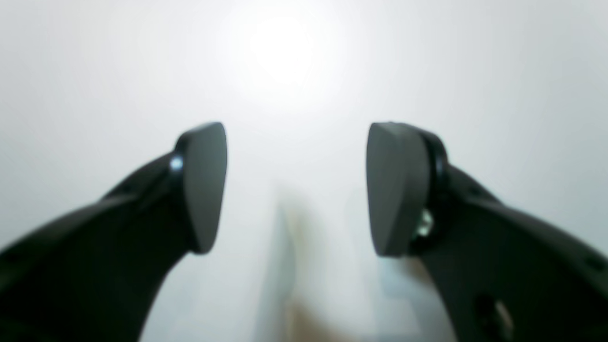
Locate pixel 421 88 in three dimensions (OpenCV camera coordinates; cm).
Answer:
(6.0, -4.2, 16.0)

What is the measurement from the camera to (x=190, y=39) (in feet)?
0.606

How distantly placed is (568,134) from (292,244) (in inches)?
5.77

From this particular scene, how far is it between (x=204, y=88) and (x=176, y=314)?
138 mm

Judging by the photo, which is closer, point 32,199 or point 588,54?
point 588,54

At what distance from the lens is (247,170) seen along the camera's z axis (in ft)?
0.592

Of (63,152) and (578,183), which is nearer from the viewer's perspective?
(578,183)

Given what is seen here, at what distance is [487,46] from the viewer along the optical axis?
153 millimetres

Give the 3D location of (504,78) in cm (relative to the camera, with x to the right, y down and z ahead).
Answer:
(9.8, -4.5, 15.2)

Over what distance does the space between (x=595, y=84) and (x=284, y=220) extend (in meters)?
0.165

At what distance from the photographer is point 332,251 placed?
17.2cm

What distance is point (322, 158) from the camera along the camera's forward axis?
6.75 inches

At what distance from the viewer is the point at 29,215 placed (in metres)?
0.214

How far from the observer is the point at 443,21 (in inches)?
6.17

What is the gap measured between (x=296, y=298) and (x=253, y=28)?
155 millimetres

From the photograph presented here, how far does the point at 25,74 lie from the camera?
8.30 inches

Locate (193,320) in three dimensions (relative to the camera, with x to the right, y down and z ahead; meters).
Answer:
(-0.067, 0.090, 0.191)

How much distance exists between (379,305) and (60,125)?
0.230 meters

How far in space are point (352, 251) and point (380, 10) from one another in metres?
0.129

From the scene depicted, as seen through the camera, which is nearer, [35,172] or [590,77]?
[590,77]

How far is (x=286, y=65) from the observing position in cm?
17.3
